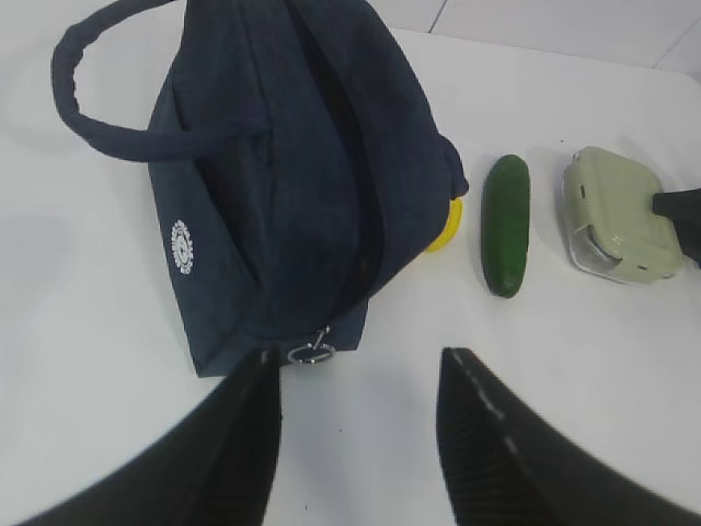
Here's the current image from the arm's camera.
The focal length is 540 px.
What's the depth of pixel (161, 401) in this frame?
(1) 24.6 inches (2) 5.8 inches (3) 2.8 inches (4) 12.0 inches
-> 4
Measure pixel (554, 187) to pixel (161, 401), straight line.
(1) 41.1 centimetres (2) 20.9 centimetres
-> 1
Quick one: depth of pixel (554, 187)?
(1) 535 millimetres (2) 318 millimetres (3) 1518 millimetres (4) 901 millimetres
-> 1
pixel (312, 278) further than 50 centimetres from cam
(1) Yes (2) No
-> 2
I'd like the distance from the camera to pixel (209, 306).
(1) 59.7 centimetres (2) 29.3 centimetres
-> 2
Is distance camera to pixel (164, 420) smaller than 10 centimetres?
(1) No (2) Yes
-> 1
